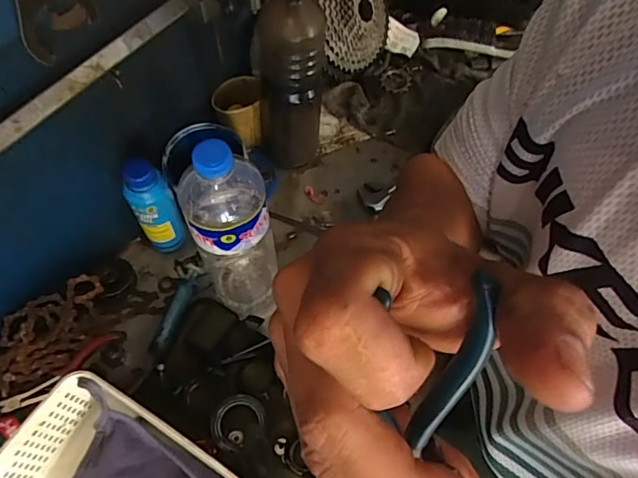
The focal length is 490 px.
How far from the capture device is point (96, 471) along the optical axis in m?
0.46

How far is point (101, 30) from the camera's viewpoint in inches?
17.36

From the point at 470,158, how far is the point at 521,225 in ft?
0.22

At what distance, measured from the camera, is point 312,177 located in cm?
69.8

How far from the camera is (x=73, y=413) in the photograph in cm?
48.1

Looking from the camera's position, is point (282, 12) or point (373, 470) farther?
point (282, 12)

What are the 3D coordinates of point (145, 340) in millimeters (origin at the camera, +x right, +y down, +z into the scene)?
(-208, 122, 583)

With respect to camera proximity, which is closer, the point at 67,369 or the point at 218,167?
the point at 218,167

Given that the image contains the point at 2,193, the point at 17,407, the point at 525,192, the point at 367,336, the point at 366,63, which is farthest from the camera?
the point at 366,63

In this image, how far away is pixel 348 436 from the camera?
0.14m

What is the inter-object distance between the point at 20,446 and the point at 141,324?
0.608 ft

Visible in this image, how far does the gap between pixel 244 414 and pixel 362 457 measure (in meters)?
0.42

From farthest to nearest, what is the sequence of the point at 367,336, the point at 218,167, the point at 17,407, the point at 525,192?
the point at 17,407 > the point at 218,167 > the point at 525,192 > the point at 367,336

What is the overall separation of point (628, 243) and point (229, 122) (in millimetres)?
517

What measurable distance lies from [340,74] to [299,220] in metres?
0.25

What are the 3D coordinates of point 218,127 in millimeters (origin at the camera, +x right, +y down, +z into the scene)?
(-128, -141, 617)

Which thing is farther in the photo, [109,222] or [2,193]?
[109,222]

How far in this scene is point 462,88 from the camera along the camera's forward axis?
76.7cm

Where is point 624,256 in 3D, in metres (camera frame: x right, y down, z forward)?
(0.148, 0.009, 0.236)

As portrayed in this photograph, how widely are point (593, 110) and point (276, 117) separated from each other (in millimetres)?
412

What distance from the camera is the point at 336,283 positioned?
12.6 centimetres

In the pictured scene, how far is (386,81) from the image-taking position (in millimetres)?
784

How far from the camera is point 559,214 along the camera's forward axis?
0.906 ft
